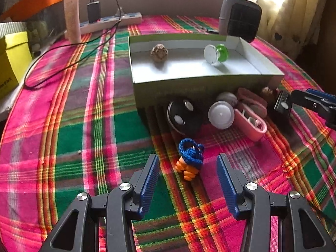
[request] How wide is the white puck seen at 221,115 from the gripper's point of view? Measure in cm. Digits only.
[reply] 2.9
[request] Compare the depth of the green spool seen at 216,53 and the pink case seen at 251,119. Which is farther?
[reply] green spool
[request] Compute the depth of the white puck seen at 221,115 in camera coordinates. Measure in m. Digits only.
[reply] 0.150
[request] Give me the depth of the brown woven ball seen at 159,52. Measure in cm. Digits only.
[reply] 21.1
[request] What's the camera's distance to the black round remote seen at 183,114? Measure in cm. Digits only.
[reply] 14.4
